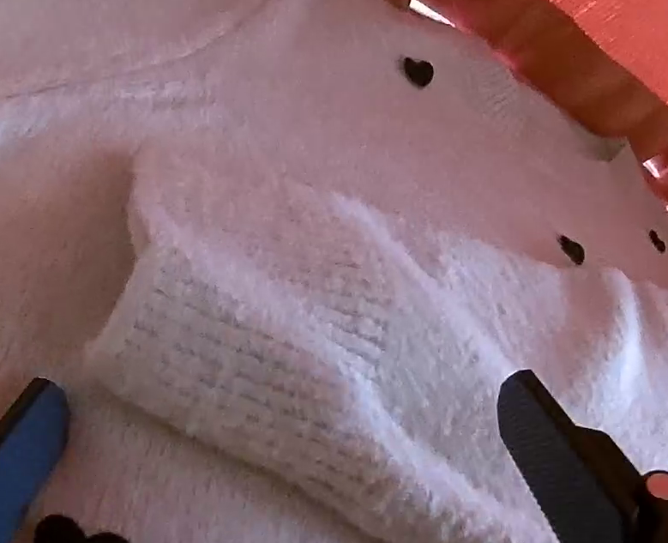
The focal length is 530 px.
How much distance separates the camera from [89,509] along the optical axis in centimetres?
9.0

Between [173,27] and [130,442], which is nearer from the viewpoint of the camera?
[130,442]

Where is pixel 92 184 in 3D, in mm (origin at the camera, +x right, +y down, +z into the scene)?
(-64, -23, 127)

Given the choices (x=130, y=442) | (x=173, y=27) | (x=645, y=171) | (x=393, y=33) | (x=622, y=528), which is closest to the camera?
(x=622, y=528)

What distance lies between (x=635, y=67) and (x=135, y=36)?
0.311 metres

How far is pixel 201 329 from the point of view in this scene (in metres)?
0.106

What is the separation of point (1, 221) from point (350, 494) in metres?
0.104

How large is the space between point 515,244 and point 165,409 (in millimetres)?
169

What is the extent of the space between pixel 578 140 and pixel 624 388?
0.189m

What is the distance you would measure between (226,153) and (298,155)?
0.029m

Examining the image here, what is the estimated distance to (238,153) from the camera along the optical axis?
0.161m

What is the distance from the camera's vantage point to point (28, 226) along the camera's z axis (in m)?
0.111

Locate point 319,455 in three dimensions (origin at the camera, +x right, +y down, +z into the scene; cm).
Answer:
(-0.3, 4.1, 11.2)

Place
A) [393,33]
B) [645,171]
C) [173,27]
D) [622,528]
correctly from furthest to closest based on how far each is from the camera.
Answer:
[645,171] → [393,33] → [173,27] → [622,528]

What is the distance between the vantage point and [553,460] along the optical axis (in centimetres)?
8.6

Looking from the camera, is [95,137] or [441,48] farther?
[441,48]

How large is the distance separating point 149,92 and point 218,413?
0.348 ft

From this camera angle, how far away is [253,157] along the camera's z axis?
16.4 centimetres

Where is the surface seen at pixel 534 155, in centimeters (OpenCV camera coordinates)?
(11.7, -6.4, 28.4)

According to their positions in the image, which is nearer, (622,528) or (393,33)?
(622,528)

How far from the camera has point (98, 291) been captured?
0.114m

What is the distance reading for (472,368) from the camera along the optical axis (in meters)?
0.140

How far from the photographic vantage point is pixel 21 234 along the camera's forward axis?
10.9 centimetres
